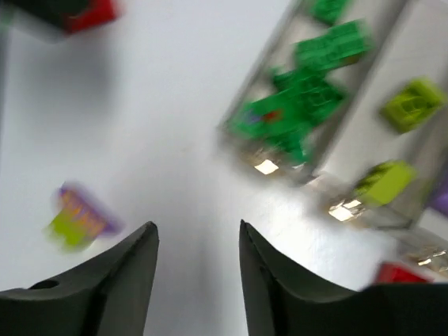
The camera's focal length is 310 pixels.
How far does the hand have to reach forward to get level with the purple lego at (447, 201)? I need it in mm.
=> 82
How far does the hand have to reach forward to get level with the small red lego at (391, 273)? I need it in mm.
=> 36
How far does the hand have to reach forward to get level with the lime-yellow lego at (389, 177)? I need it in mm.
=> 90
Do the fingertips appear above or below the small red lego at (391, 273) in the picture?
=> Above
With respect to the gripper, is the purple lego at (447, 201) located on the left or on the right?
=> right
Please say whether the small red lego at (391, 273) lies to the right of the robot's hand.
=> Yes
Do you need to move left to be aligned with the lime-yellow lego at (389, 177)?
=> No
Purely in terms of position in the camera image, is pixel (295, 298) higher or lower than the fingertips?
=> Lower
